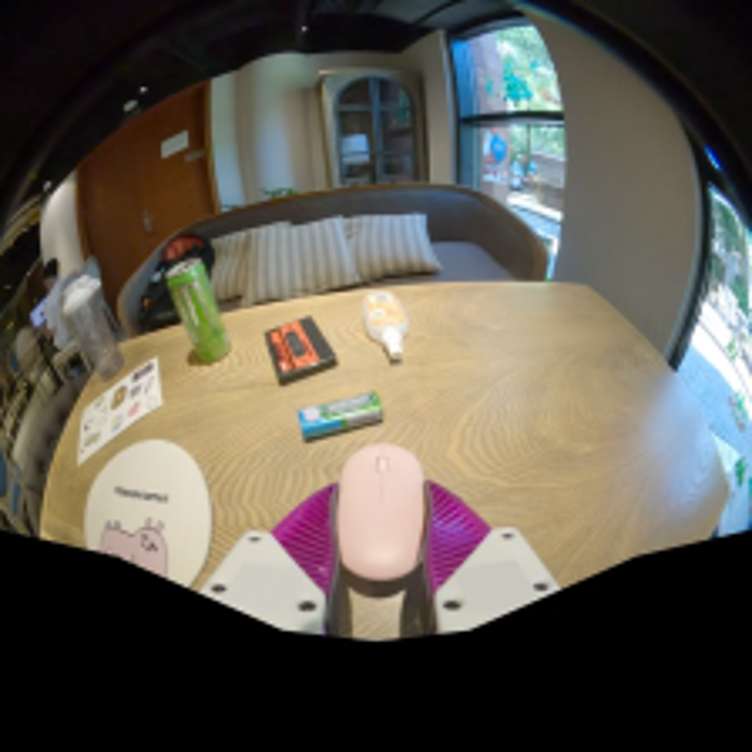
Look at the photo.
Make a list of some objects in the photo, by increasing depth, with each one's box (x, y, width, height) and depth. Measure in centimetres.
1. green blue battery pack: [299, 393, 84, 47]; 27.4 cm
2. green can: [168, 258, 64, 105]; 31.0 cm
3. black red cassette tape: [265, 316, 71, 67]; 37.3 cm
4. clear plastic bottle: [363, 292, 47, 71]; 38.8 cm
5. striped pillow: [242, 218, 121, 88]; 102.8 cm
6. striped pillow: [346, 215, 97, 67]; 104.7 cm
7. striped pillow: [212, 228, 50, 74]; 114.2 cm
8. gray sofa: [118, 185, 429, 151]; 122.3 cm

